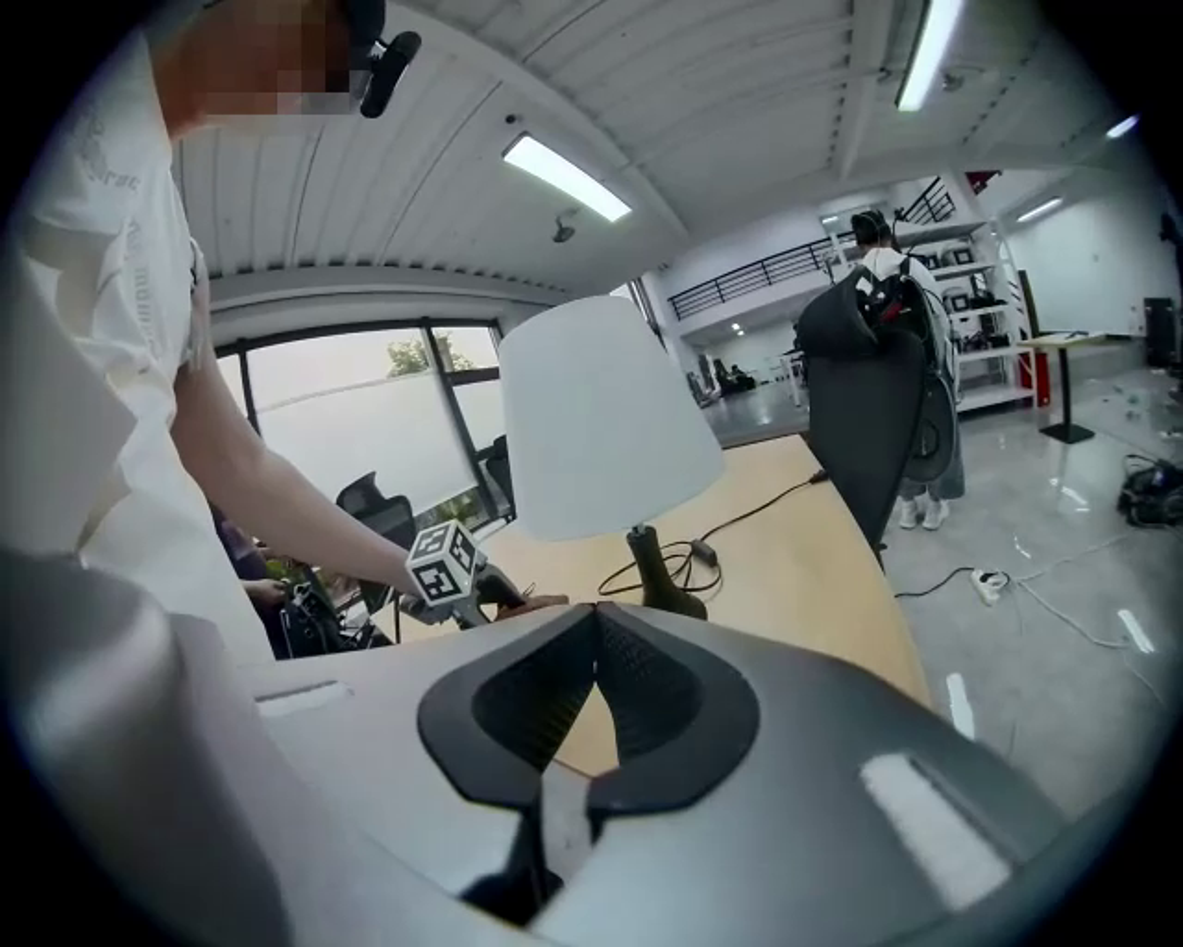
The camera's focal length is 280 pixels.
(1) Tell me how wide the lamp shade at (601, 428) is.
Solution: 15.1cm
